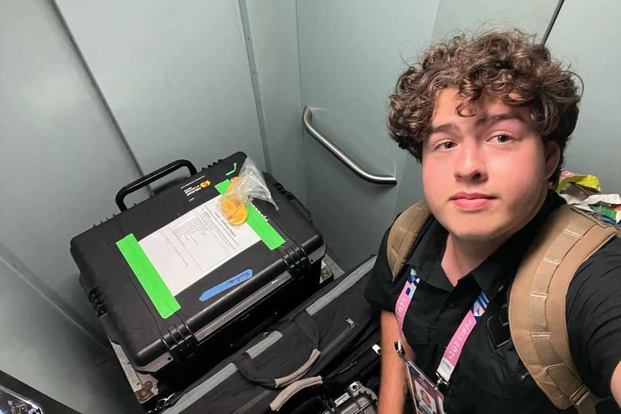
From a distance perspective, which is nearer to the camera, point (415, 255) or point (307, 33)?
point (415, 255)

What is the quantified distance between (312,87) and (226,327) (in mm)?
730

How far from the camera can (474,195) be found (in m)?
0.53

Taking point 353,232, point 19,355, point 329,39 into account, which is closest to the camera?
point 19,355

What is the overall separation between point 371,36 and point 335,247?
3.11ft

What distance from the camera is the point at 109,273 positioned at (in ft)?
2.79

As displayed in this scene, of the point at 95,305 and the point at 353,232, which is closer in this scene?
the point at 95,305

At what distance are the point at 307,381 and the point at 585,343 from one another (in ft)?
1.68

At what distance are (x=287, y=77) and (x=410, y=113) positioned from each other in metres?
0.68

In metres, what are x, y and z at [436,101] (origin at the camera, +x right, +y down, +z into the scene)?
(0.18, -0.15, 0.59)

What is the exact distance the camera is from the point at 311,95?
4.06ft

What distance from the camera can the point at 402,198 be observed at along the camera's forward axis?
111 cm

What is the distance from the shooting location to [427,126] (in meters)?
0.59

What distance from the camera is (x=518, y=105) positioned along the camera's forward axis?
527 mm

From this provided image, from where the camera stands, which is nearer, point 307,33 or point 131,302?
point 131,302

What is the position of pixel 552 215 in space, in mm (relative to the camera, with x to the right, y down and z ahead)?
(349, 13, 583)

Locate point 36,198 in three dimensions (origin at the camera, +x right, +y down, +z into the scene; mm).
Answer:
(-631, -19, 931)

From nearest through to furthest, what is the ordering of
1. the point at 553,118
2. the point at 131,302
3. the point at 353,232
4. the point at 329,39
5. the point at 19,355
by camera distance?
the point at 553,118 < the point at 19,355 < the point at 131,302 < the point at 329,39 < the point at 353,232

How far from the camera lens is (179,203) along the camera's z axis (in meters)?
0.97

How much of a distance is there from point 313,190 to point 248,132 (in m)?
0.40

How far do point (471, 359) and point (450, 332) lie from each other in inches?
2.4

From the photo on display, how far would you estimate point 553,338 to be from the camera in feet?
1.74

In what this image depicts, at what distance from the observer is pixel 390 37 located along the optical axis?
2.77 ft
